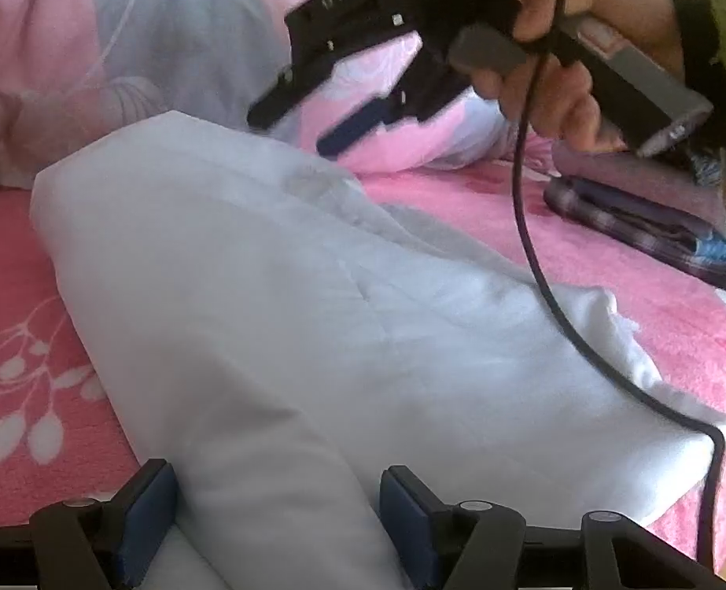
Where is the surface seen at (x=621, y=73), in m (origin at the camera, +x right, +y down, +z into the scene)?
(0.127, -0.107, 0.252)

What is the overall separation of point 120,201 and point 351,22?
0.15 m

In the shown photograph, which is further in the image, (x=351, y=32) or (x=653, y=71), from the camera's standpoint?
(x=351, y=32)

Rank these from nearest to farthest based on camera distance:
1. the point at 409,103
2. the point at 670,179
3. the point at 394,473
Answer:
the point at 394,473 → the point at 409,103 → the point at 670,179

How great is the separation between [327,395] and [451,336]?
0.06m

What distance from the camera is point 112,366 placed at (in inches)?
6.71

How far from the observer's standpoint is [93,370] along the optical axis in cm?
18.6

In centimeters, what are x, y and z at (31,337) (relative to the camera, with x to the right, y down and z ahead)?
(-12.5, 1.4, 20.0)

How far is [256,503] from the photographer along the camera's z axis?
0.13 metres

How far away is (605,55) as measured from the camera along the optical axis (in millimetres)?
257

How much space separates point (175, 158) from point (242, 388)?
0.15m

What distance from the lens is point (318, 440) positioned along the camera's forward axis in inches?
5.63

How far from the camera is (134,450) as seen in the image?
0.15m

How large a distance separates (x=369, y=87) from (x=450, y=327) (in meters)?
0.33

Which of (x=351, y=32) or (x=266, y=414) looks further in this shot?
(x=351, y=32)

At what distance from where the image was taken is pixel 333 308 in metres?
0.20

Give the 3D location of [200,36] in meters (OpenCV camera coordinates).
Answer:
(-0.108, -0.184, 0.378)

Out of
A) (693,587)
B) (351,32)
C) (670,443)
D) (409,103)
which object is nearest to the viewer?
(693,587)

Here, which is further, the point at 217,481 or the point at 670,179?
the point at 670,179

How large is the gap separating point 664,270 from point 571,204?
0.14m

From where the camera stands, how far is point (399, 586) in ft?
0.37

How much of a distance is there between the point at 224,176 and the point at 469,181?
1.547 feet

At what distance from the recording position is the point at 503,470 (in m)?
0.16
